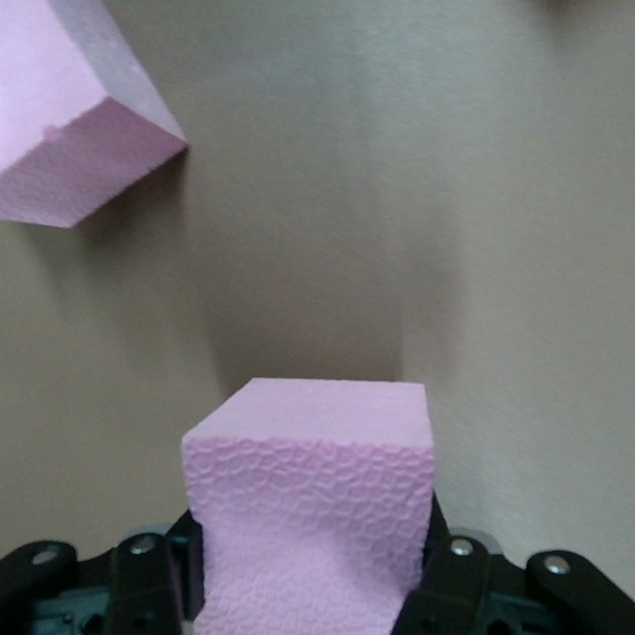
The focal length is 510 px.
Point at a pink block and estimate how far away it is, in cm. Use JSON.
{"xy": [311, 470], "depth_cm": 11.4}
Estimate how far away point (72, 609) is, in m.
0.10
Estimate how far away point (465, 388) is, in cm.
20.0
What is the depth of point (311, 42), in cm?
18.9
